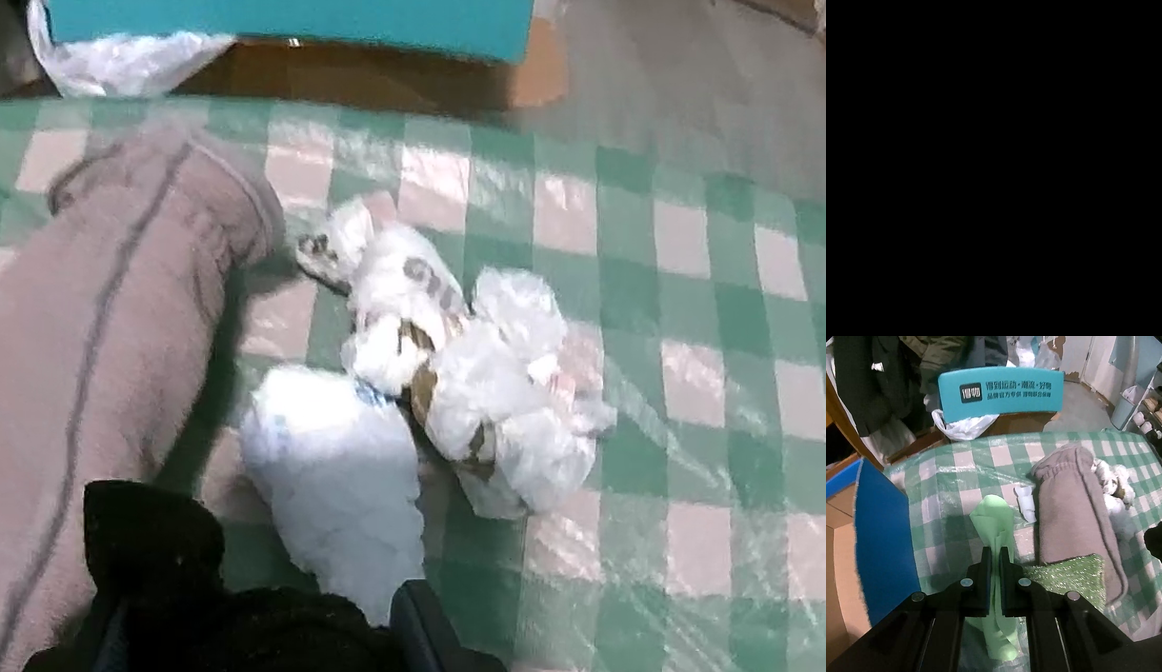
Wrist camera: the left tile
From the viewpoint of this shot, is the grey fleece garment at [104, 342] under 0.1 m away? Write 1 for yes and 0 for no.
0
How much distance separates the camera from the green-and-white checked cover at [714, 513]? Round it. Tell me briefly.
The camera is 0.23 m from the green-and-white checked cover at [714, 513].
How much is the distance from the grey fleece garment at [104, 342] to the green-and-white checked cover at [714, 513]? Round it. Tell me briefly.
Roughly 0.23 m in a straight line.
